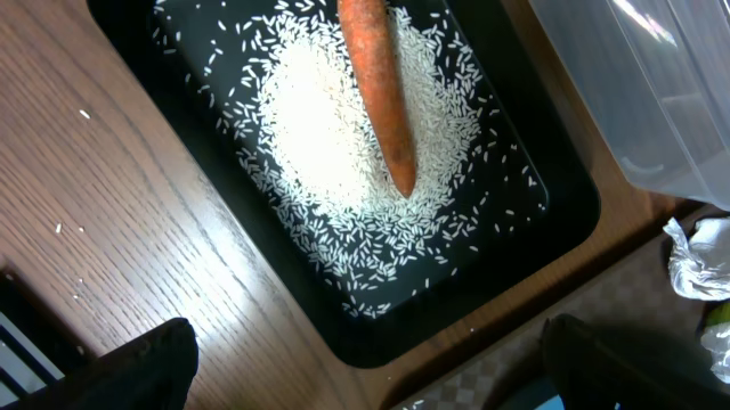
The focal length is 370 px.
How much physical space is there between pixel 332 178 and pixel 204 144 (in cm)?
8.1

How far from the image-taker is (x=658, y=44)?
0.557 ft

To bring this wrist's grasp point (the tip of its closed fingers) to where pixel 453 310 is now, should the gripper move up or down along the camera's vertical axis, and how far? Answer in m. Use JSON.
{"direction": "down", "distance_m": 0.033}

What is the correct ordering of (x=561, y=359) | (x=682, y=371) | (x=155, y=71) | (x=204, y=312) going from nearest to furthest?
(x=561, y=359) < (x=155, y=71) < (x=204, y=312) < (x=682, y=371)

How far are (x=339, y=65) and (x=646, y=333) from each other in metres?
0.300

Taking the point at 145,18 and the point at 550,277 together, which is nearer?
the point at 145,18

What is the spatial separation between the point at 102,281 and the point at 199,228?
0.077 m

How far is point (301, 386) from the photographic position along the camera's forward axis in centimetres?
27.5

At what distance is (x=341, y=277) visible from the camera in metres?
0.257

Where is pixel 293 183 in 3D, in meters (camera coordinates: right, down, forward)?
(-0.049, -0.014, 0.244)

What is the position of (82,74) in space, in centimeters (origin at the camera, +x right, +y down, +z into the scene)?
(-17.6, -8.1, 22.6)

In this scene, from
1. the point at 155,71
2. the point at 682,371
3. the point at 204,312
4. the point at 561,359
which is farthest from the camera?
the point at 682,371

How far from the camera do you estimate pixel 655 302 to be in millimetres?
277

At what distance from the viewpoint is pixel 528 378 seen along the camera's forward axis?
0.278 m

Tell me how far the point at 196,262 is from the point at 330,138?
125 millimetres

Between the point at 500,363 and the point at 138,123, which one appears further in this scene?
the point at 500,363

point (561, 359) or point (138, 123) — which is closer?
point (561, 359)

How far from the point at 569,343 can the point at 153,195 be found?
24.8cm

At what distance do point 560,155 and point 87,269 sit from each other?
1.042ft

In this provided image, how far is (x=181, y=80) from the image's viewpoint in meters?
0.229

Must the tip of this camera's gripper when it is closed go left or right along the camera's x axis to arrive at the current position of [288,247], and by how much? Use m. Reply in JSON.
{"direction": "left", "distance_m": 0.053}

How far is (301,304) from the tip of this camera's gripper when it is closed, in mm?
138

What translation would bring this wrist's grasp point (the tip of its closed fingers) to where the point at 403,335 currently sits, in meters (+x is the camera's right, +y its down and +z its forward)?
(0.024, 0.051, 0.146)

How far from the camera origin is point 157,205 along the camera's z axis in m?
0.243

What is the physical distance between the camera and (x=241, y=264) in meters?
0.254

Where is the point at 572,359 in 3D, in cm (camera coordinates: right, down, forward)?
(4.7, 3.5, 8.5)

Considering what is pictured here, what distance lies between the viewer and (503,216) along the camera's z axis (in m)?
0.258
